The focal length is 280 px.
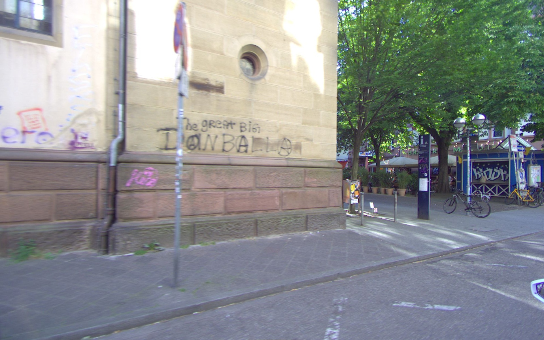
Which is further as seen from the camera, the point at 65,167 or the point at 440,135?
the point at 440,135

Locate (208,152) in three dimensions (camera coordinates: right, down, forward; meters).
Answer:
(-1.34, -0.38, 5.73)

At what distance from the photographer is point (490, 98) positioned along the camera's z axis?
12.7m

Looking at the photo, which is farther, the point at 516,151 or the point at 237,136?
the point at 516,151

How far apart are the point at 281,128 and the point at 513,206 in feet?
42.5

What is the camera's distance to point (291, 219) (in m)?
6.56

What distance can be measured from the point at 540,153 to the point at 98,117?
79.9 ft

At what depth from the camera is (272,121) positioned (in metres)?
6.54

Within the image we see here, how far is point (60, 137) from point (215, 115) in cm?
276

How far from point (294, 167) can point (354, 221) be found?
2.95 meters

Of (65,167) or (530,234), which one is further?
(530,234)

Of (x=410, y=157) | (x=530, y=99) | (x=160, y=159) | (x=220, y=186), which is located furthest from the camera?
(x=410, y=157)

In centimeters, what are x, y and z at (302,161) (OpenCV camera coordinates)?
(69, -24, 685)

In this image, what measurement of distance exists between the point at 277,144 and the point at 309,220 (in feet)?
6.38

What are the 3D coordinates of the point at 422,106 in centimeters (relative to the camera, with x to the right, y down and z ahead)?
(471, -202, 889)

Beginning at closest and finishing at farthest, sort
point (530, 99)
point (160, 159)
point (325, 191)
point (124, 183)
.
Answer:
point (124, 183)
point (160, 159)
point (325, 191)
point (530, 99)

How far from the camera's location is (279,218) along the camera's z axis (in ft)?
20.9

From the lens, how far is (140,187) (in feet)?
16.4

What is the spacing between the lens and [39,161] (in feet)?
15.4

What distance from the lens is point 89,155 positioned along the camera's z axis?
512 cm

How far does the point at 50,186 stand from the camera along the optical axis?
188 inches

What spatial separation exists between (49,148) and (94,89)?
126 centimetres

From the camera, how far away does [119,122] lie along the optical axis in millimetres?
5192
